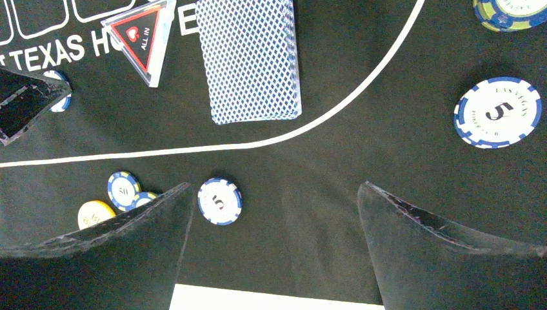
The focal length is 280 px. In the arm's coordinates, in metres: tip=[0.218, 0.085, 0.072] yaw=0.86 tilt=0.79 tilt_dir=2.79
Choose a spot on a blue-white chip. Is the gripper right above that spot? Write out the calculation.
Blue-white chip: pixel (219, 195)
Where the gripper would land: (304, 165)
Error right in the picture ≈ -0.069 m
Error up in the picture ≈ -0.028 m
Picture right, in the arm's axes = (cos(yaw), sin(yaw)) = (cos(0.86), sin(0.86)) = (0.652, 0.758)
Picture up, in the arm's axes = (-sin(yaw), cos(yaw)) = (-0.758, 0.652)
Move = error right · picture right + error up · picture up = -0.069 · (0.652, 0.758) + (-0.028) · (-0.758, 0.652) = (-0.024, -0.071) m
Goal = tip + move = (0.218, 0.085) + (-0.024, -0.071) = (0.194, 0.014) m
Distance to move = √((-0.024)² + (-0.071)²) = 0.075 m
Lined up (within 0.02 m)? 0.075 ≥ 0.02, so no
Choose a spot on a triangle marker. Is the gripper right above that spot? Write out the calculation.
Triangle marker: pixel (139, 27)
Where the gripper would land: (304, 165)
Error right in the picture ≈ -0.134 m
Error up in the picture ≈ 0.109 m
Picture right, in the arm's axes = (cos(yaw), sin(yaw)) = (cos(0.86), sin(0.86)) = (0.652, 0.758)
Picture up, in the arm's axes = (-sin(yaw), cos(yaw)) = (-0.758, 0.652)
Move = error right · picture right + error up · picture up = -0.134 · (0.652, 0.758) + 0.109 · (-0.758, 0.652) = (-0.170, -0.031) m
Goal = tip + move = (0.218, 0.085) + (-0.170, -0.031) = (0.048, 0.054) m
Distance to move = √((-0.170)² + (-0.031)²) = 0.173 m
Lined up (within 0.02 m)? 0.173 ≥ 0.02, so no
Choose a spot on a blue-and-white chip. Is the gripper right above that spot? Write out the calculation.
Blue-and-white chip: pixel (124, 186)
Where the gripper would land: (304, 165)
Error right in the picture ≈ -0.176 m
Error up in the picture ≈ -0.030 m
Picture right, in the arm's axes = (cos(yaw), sin(yaw)) = (cos(0.86), sin(0.86)) = (0.652, 0.758)
Picture up, in the arm's axes = (-sin(yaw), cos(yaw)) = (-0.758, 0.652)
Move = error right · picture right + error up · picture up = -0.176 · (0.652, 0.758) + (-0.030) · (-0.758, 0.652) = (-0.092, -0.153) m
Goal = tip + move = (0.218, 0.085) + (-0.092, -0.153) = (0.126, -0.068) m
Distance to move = √((-0.092)² + (-0.153)²) = 0.179 m
Lined up (within 0.02 m)? 0.179 ≥ 0.02, so no
